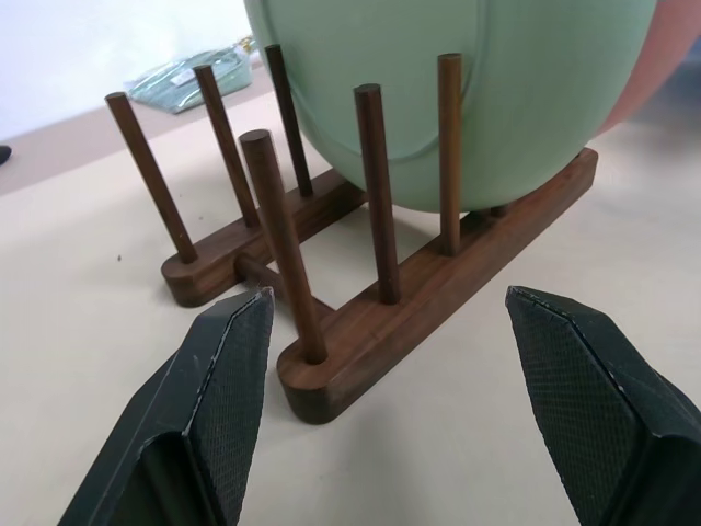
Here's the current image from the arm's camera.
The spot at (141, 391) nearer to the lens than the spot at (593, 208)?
yes
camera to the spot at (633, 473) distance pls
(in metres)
approximately 0.06 m
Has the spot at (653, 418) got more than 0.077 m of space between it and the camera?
no
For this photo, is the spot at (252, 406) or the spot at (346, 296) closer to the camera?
the spot at (252, 406)
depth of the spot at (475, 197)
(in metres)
approximately 0.17 m
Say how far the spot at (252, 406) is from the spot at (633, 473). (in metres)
approximately 0.07 m
